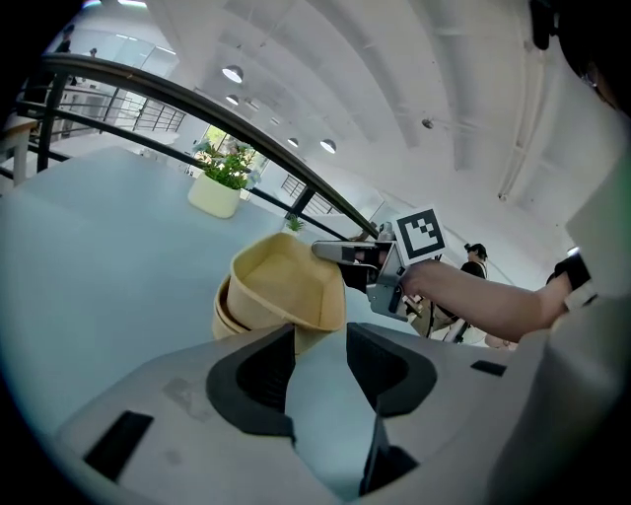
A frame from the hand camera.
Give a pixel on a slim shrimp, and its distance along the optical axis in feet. Slim shrimp not visible.
Which is closer to the camera if you compare pixel <207, 130> and pixel <240, 338>? Pixel <240, 338>.
Compared with pixel <315, 164>, is pixel <404, 174> farther from the camera? Nope.
